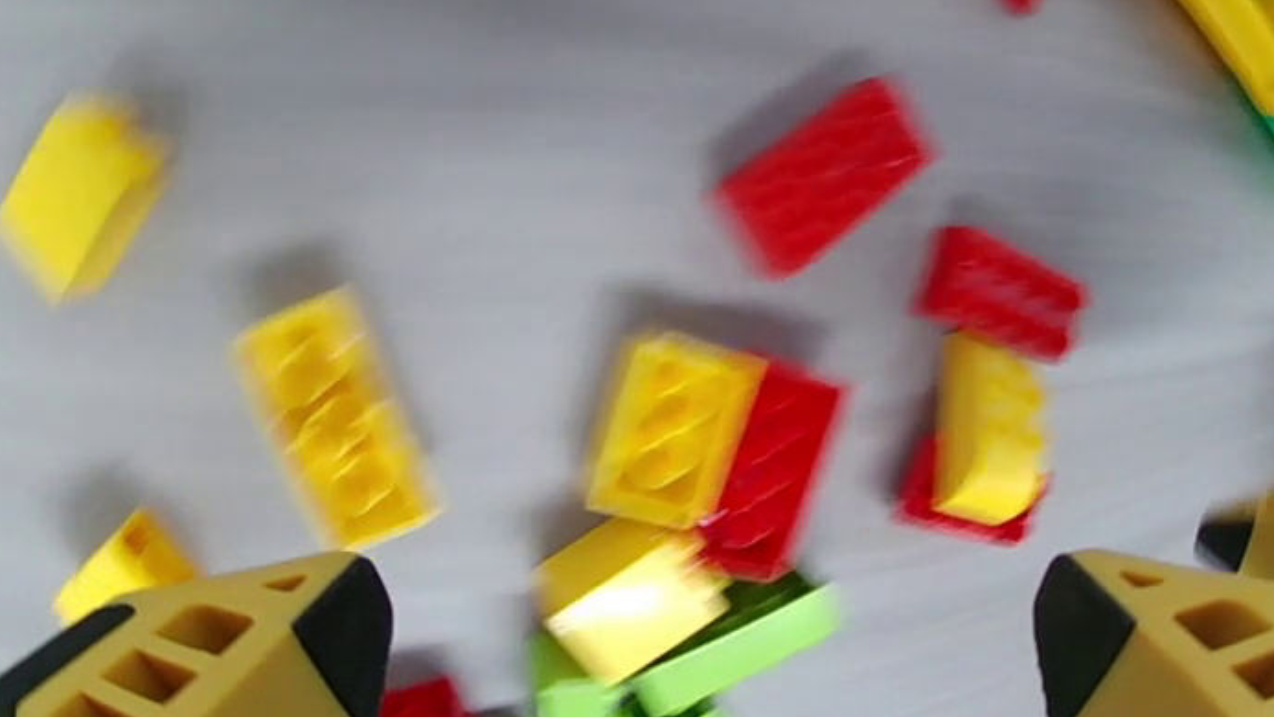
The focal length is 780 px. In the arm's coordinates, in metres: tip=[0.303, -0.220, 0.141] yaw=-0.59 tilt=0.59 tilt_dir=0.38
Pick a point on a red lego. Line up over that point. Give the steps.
Red lego: pixel (798, 195)
Going straight down, the gripper lands at: (525, 416)
Error right in the image ≈ 0.073 m
Error up in the image ≈ 0.063 m
Image right, in the arm's axes = (cos(yaw), sin(yaw)) = (cos(-0.59), sin(-0.59)) = (0.831, -0.556)
Image up, in the arm's axes = (-sin(yaw), cos(yaw)) = (0.556, 0.831)
Move = error right × image right + error up × image up = 0.073 × (0.831, -0.556) + 0.063 × (0.556, 0.831) = (0.096, 0.012) m
Target = tip + move = (0.303, -0.220) + (0.096, 0.012) = (0.399, -0.208) m
Distance to move = √(0.096² + 0.012²) = 0.097 m
Lined up before moving (within 0.02 m)? 0.097 ≥ 0.02, so no
